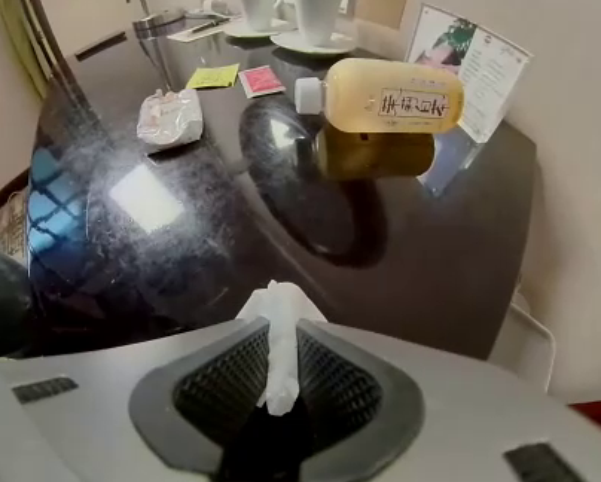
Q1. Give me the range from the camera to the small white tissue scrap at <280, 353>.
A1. About 10.8 centimetres

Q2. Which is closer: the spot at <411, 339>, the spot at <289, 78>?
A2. The spot at <411, 339>

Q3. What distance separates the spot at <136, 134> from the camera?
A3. About 18.2 centimetres

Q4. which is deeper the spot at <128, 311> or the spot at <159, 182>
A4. The spot at <159, 182>

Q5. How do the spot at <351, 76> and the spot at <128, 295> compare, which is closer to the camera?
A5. The spot at <128, 295>

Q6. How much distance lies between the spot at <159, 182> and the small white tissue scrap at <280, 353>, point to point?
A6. About 15.3 centimetres

